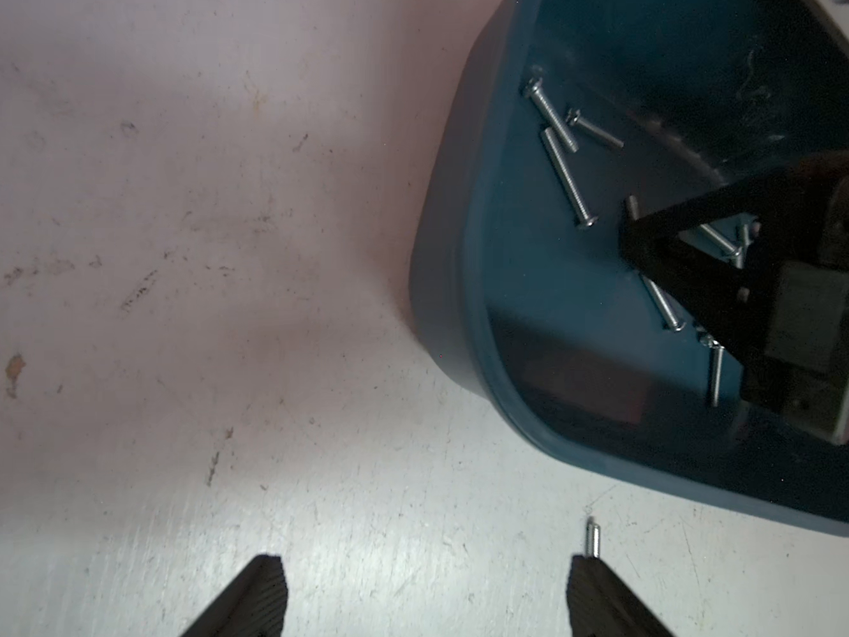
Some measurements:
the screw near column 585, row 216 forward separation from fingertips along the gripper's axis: 12.6 cm
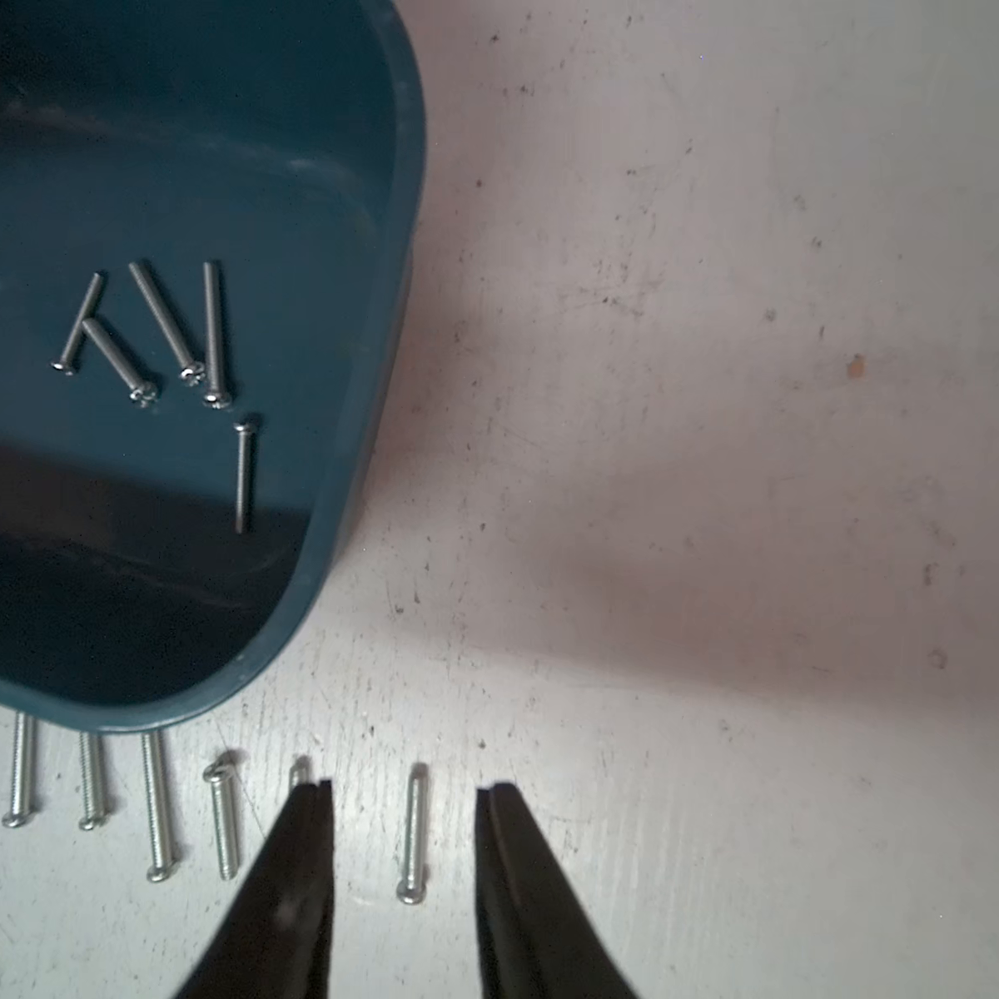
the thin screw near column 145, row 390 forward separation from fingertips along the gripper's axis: 11.5 cm
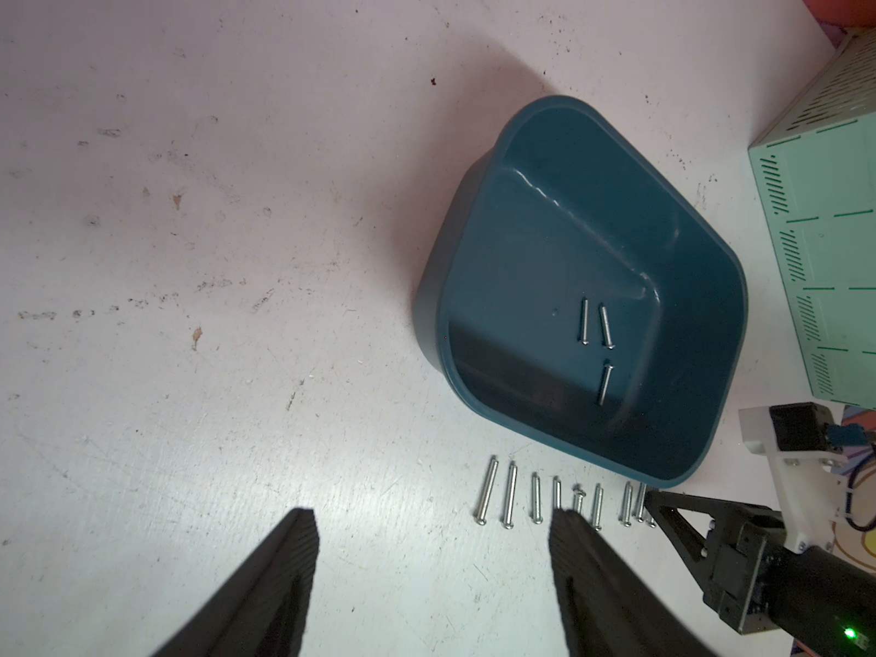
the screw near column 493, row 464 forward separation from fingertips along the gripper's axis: 13.2 cm
